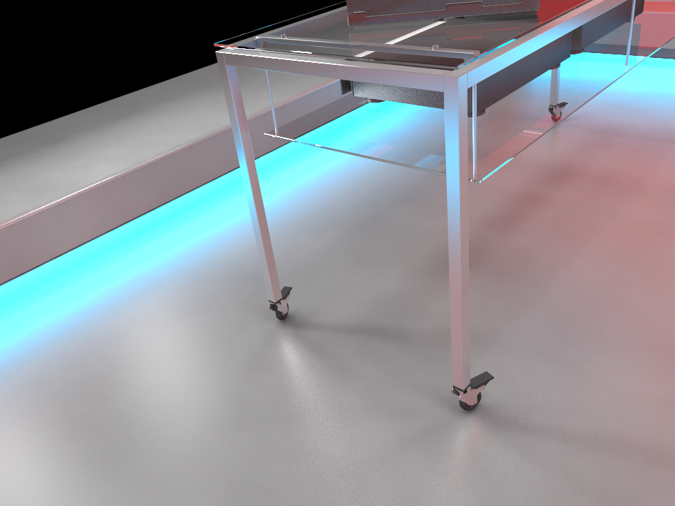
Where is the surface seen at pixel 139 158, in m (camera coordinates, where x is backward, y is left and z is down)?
(-1.97, 0.63, -0.30)

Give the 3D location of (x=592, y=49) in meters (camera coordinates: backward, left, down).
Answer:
(-1.60, -0.66, -0.53)

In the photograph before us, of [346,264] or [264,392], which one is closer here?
[264,392]

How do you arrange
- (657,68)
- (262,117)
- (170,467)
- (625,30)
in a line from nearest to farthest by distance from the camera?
(170,467), (625,30), (262,117), (657,68)

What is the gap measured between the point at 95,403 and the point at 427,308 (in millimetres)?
804

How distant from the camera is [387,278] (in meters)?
1.67

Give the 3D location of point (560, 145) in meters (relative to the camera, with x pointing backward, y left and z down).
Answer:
(-2.28, -0.82, -0.40)

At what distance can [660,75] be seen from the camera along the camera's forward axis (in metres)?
2.81

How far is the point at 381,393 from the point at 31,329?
99 cm

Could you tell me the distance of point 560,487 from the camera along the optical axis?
3.49ft

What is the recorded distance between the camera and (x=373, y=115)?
1363 millimetres

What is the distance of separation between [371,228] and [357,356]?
0.59m

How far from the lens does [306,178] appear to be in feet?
7.54

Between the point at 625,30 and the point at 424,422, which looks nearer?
the point at 424,422

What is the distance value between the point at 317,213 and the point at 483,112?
86 centimetres

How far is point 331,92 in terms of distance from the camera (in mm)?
2471

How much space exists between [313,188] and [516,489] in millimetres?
1366

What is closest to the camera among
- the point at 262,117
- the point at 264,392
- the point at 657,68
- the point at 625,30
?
the point at 264,392

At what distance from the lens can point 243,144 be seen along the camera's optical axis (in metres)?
1.29

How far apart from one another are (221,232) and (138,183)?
0.30 metres

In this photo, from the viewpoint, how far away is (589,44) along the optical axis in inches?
62.1

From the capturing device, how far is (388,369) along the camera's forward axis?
4.48 ft

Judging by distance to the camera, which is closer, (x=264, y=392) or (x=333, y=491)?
(x=333, y=491)
